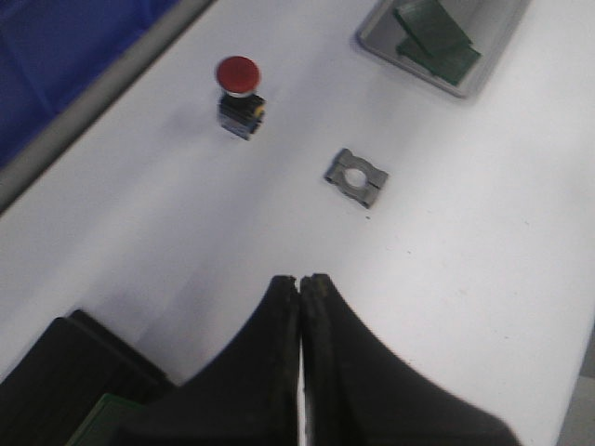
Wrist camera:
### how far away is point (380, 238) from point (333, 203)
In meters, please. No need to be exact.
Approx. 0.05 meters.

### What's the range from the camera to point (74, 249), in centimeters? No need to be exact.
Approx. 40 centimeters.

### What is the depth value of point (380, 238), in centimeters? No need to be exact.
Approx. 42 centimeters.

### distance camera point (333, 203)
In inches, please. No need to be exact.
Approx. 17 inches.

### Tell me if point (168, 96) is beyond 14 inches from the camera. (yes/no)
Yes.

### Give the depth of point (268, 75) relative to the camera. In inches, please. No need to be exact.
Approx. 19 inches.

